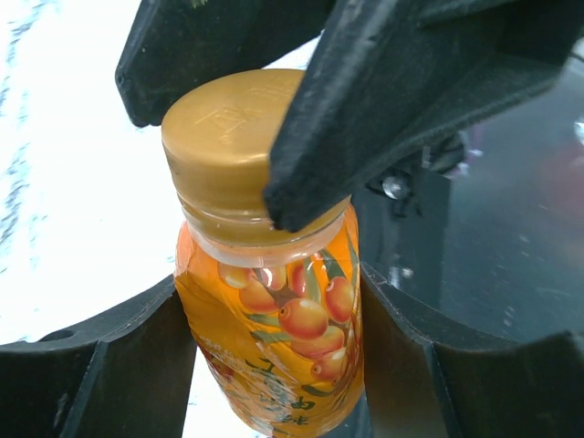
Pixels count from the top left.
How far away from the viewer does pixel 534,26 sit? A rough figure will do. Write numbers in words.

Seventy-nine millimetres.

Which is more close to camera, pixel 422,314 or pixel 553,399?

Pixel 553,399.

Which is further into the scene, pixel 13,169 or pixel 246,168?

Pixel 13,169.

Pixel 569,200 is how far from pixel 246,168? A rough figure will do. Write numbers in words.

Six hundred six millimetres.

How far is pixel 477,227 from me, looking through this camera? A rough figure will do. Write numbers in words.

Four hundred forty-two millimetres.

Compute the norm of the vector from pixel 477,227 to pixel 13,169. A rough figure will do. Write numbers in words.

Four hundred ninety millimetres.

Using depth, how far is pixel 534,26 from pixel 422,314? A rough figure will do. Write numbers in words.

Seventy-one millimetres.

